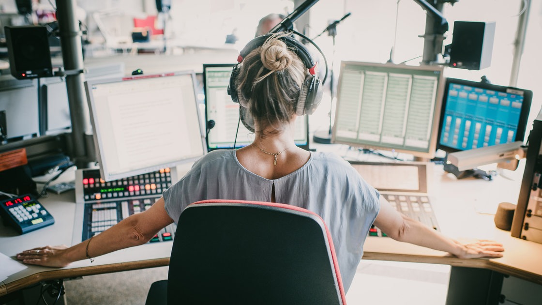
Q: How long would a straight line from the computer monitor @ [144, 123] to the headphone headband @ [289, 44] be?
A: 0.64 meters
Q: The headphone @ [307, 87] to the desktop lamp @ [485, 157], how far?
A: 0.63 meters
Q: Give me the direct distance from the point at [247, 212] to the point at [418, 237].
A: 0.65 meters
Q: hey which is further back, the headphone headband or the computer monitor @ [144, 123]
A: the computer monitor
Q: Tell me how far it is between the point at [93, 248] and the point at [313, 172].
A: 0.63 meters
